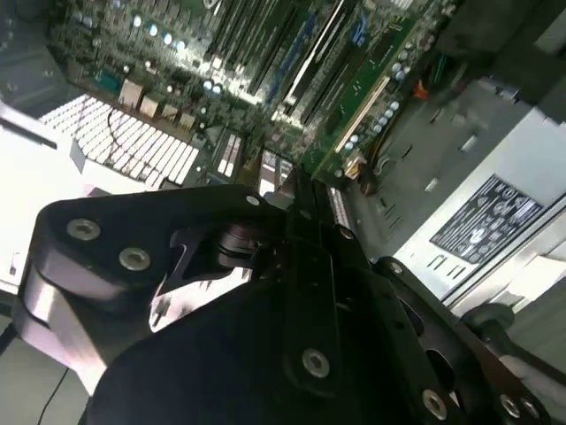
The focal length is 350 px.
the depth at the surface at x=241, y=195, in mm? About 117 mm.
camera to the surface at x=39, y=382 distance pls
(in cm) About 150.8 cm.
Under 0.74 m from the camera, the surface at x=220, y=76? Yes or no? Yes.
